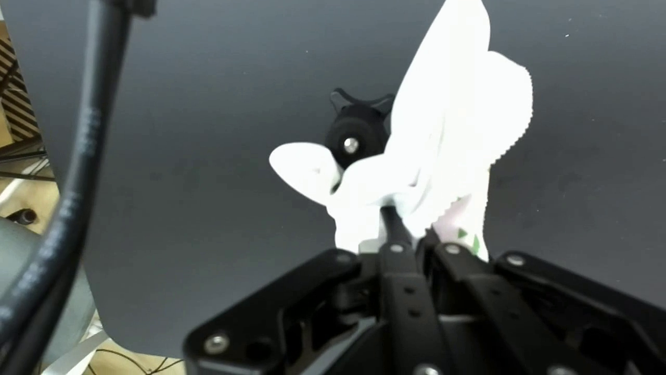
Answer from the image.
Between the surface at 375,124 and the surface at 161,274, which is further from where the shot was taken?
The surface at 161,274
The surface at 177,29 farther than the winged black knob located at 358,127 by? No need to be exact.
23 cm
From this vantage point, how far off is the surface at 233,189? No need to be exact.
47 cm
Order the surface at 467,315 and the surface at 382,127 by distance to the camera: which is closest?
The surface at 467,315
